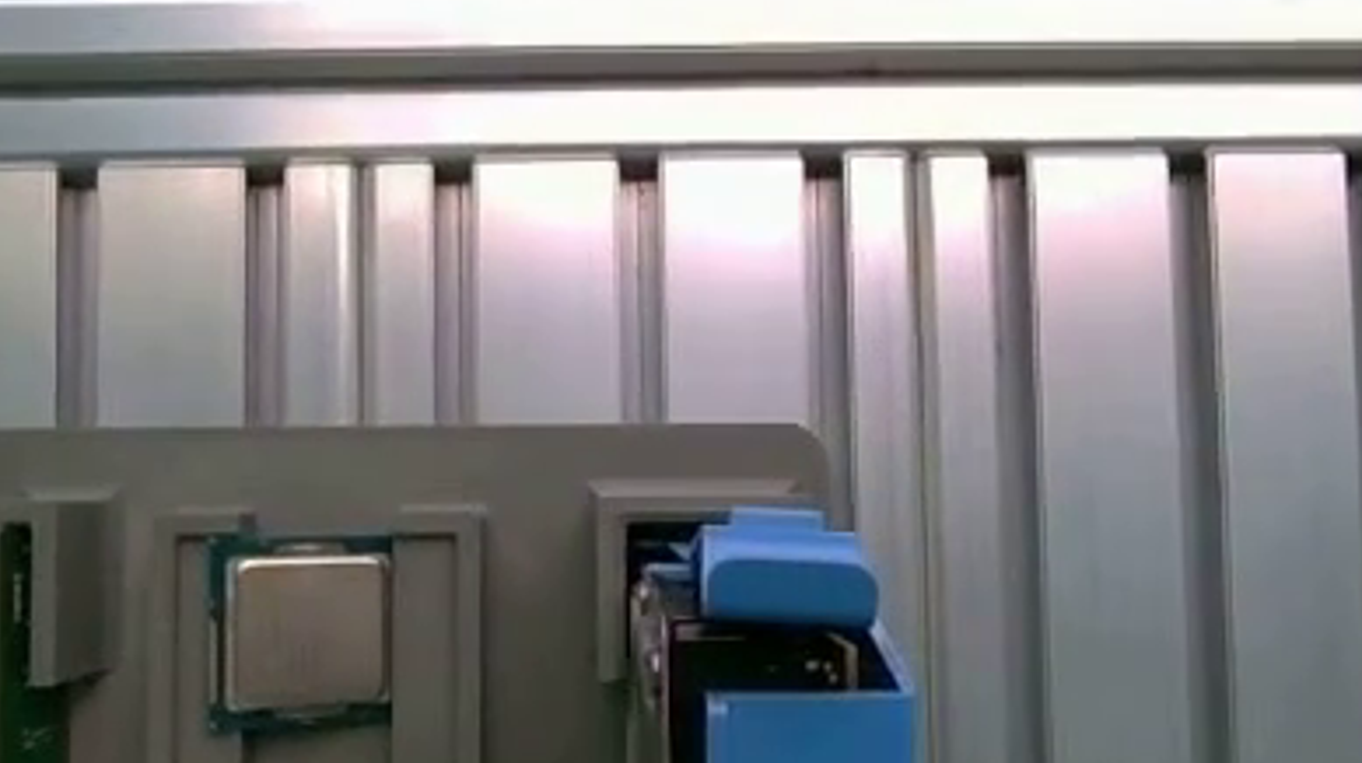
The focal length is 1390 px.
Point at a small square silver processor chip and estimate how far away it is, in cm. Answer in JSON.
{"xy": [309, 603], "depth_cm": 26.7}
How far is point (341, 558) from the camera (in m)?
0.269
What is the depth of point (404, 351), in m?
0.286
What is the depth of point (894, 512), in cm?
28.9
